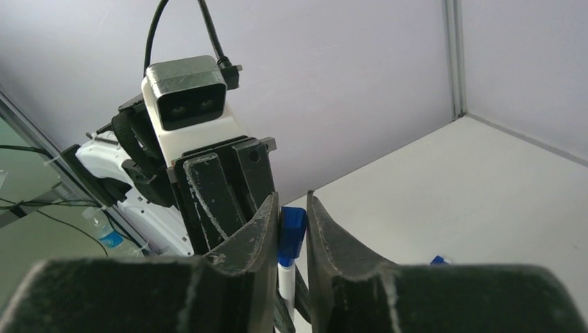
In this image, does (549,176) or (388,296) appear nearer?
(388,296)

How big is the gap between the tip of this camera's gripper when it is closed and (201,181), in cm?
6.9

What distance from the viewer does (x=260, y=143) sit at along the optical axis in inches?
8.03

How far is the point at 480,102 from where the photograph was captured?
0.829m

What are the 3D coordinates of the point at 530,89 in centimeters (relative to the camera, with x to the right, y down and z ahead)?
(52.7, -17.5, 66.7)

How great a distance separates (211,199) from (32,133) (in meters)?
0.679

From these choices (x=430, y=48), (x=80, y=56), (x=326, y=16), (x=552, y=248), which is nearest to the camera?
(x=552, y=248)

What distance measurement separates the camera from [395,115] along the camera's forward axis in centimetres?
87.7

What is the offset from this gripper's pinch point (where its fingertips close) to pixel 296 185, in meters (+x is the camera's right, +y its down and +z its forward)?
(0.001, 0.040, 0.750)

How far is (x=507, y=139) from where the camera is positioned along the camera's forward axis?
0.739 metres

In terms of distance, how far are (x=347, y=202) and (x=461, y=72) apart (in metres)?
0.494

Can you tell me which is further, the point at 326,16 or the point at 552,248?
the point at 326,16

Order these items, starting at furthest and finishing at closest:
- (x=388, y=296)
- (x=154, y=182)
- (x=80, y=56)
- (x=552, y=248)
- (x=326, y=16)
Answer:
(x=326, y=16) > (x=80, y=56) > (x=552, y=248) > (x=154, y=182) > (x=388, y=296)

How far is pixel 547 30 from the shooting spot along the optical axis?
1.896 feet

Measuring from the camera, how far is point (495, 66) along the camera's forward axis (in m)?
0.725

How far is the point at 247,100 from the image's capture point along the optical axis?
746 millimetres

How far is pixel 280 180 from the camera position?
34.59 inches

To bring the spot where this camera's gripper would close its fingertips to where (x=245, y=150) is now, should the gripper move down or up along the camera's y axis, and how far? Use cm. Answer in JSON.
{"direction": "up", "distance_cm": 2.7}

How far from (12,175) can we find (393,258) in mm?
835

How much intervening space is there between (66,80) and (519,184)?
38.35 inches

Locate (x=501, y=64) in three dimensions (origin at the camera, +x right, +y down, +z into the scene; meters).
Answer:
(0.490, -0.243, 0.707)

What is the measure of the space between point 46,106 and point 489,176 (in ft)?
3.217

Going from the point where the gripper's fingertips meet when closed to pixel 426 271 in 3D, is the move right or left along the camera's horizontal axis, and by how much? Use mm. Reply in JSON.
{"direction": "right", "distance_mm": 16}

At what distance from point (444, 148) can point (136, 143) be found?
2.468 feet

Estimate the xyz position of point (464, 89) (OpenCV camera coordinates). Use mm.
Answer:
(485, -225, 859)

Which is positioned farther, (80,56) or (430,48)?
(430,48)

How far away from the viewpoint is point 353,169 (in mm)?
928
